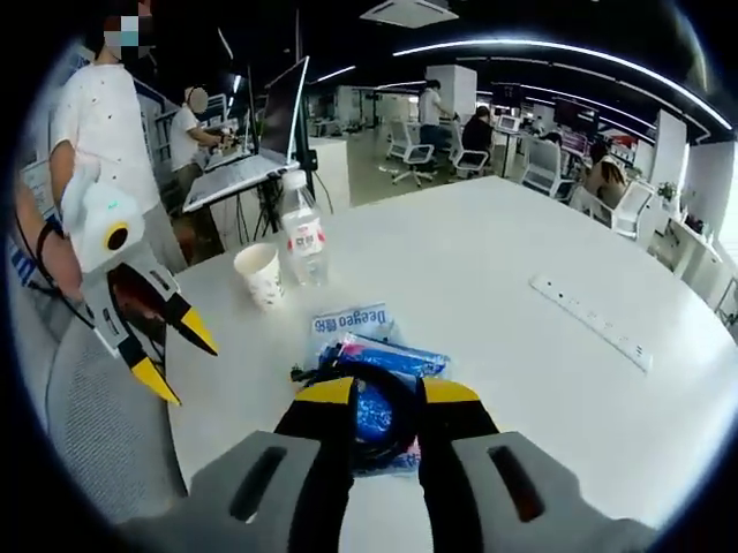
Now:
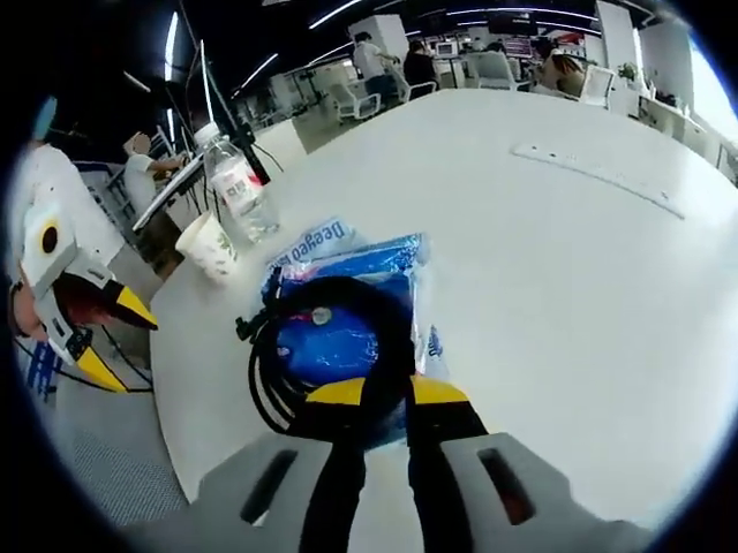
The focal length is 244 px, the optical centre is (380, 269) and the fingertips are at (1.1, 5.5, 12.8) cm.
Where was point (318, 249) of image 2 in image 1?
[362, 326]
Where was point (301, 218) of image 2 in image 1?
[348, 281]
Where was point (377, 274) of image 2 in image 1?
[408, 376]
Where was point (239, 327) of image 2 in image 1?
[293, 372]
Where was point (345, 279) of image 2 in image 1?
[384, 371]
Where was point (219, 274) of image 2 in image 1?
[265, 303]
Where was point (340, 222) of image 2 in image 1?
[385, 312]
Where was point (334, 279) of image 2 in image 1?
[377, 368]
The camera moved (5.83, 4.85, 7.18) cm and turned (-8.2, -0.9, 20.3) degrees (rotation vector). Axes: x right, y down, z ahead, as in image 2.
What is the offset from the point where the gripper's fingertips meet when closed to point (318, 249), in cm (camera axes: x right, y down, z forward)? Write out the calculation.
In image 1: (362, 326)
Lens distortion: small
Corrected for the turn = (362, 326) rotated by (8.2, 0.9, -20.3) degrees = (381, 293)
Disparity in x = 381 - 318 = 63 px
Pixels from centre = 381 - 380 = 1 px
Depth = (focal length * move right - pixels from centre * move ahead) / disparity = (244 * 5.83 - 1 * 7.18) / 63 = (1422.52 - 7.18) / 63 = 1415.34 / 63 = 22.5 cm
Right of the camera = (x - centre x) * depth / focal length = (318 - 380) * 22.5 / 244 = -5.7 cm
Down from the camera = (y - centre y) * depth / focal length = (249 - 269) * 22.5 / 244 = -1.8 cm
Offset = (right, down, depth) - fingertips = (-5.7, -1.8, 22.5) - (1.1, 5.5, 12.8) = (-6.8, -7.3, 9.7) cm
Between the fingers? no
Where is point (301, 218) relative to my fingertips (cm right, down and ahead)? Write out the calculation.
In image 1: (348, 281)
Lens distortion: small
Corrected for the turn = (348, 281) rotated by (8.2, 0.9, -20.3) degrees = (352, 256)
Disparity in x = 352 - 301 = 51 px
Pixels from centre = 352 - 380 = -28 px
Depth = (focal length * move right - pixels from centre * move ahead) / disparity = (244 * 5.83 - (-28) * 7.18) / 51 = (1422.52 - (-201.04)) / 51 = 1623.56 / 51 = 31.8 cm
Right of the camera: about -10.9 cm
Down from the camera: about -7.1 cm
Offset = (right, down, depth) - fingertips = (-10.9, -7.1, 31.8) - (1.1, 5.5, 12.8) = (-12.0, -12.6, 19.0) cm
Between the fingers? no
